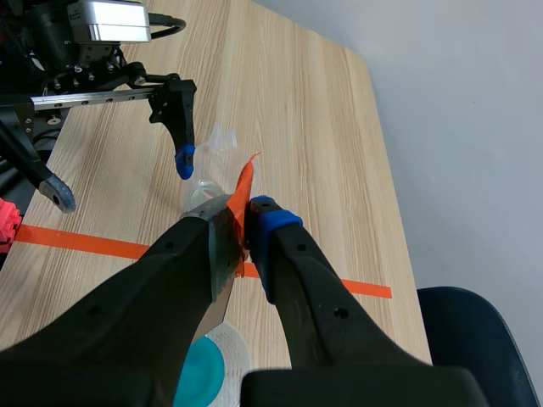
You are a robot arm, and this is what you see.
quick q: pixel 309,385 farther from cam than pixel 491,386? Return a boolean.
=> false
What distance separates pixel 482,141 from the camera (inches)?
=> 34.2
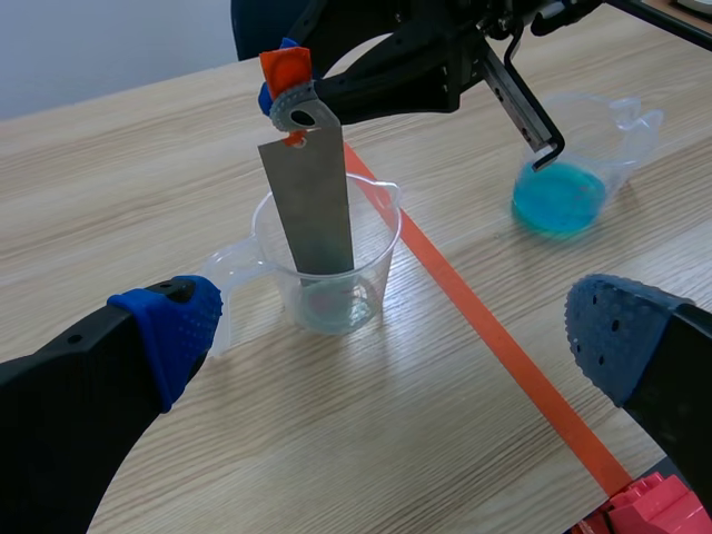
quick q: pixel 250,471 farther from cam than pixel 235,342? Return a boolean.
=> false
What distance separates pixel 22,218 from the camera (inches)?
=> 16.2
